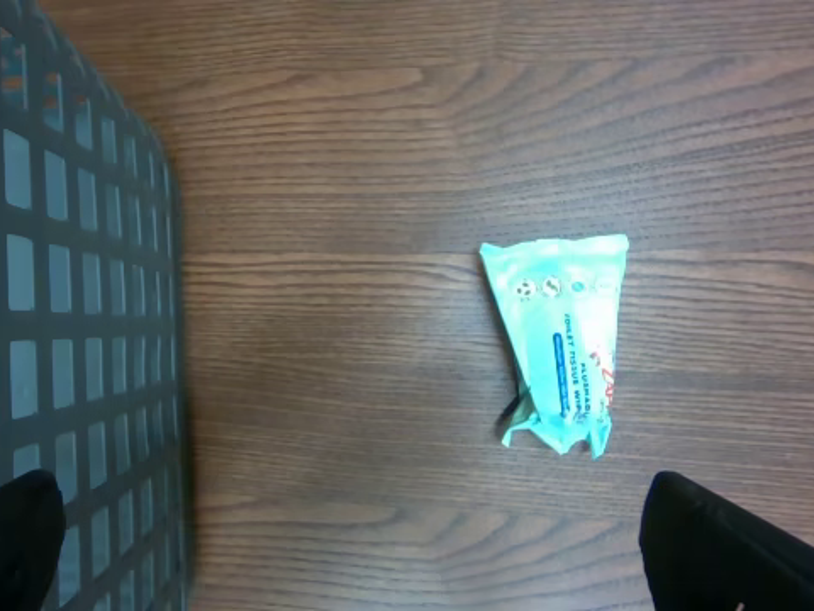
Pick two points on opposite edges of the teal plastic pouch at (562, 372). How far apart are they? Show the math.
Actual size ≈ 12.5 cm
Edges: (554, 240), (568, 449)
Size in pixels = √((568 − 554)² + (449 − 240)²) = 209 px
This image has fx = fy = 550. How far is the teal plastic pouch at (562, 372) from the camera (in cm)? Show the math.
Distance = focal length × actual size ÷ size in pixels = 550 × 12.5 ÷ 209 = 32.9 cm
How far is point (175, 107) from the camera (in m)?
0.384
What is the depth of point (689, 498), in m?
0.082
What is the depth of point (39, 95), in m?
0.210
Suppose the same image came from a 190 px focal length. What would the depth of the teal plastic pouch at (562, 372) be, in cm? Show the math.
Distance = focal length × actual size ÷ size in pixels = 190 × 12.5 ÷ 209 = 11.4 cm
